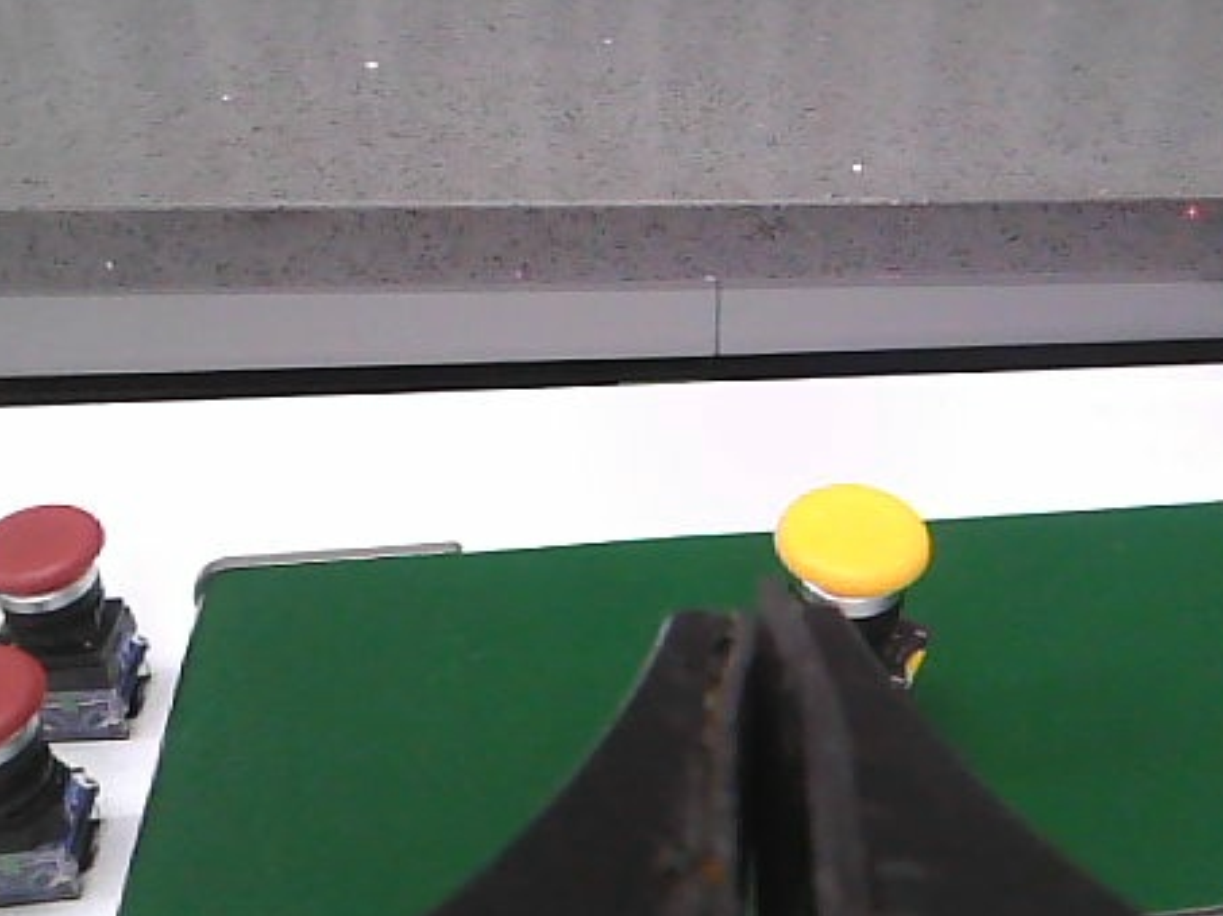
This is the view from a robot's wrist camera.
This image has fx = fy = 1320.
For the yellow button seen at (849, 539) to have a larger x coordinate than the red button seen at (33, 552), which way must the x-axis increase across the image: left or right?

right

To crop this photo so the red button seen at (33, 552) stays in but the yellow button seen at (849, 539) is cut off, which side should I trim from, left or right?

right

